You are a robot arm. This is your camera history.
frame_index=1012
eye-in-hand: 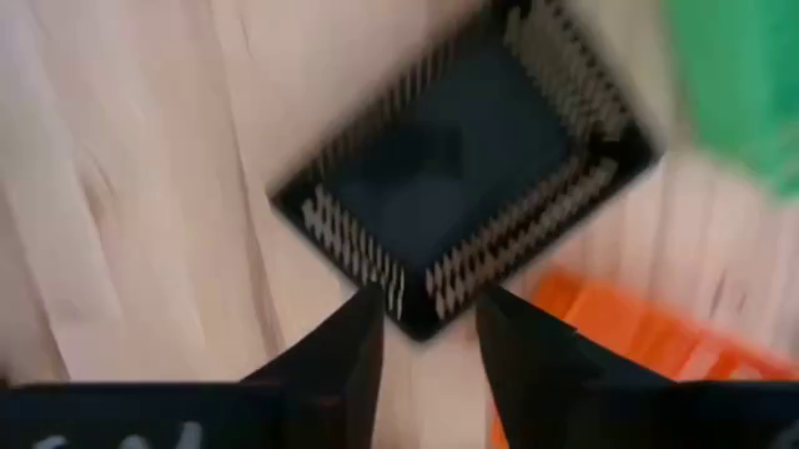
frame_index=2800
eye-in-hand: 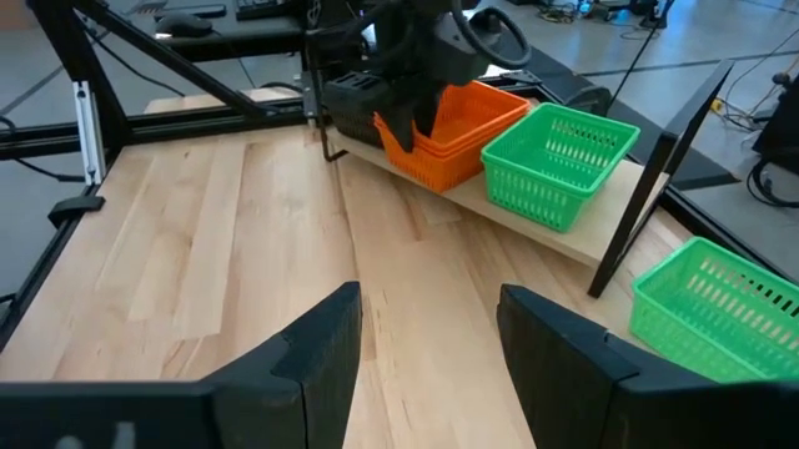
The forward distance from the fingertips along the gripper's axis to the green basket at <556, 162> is 15.8 in.
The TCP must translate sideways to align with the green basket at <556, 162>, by 7.3 in right.
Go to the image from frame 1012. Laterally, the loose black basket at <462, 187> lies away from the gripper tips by 1.1 in right.
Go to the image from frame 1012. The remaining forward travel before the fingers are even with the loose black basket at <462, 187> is 5.5 in.
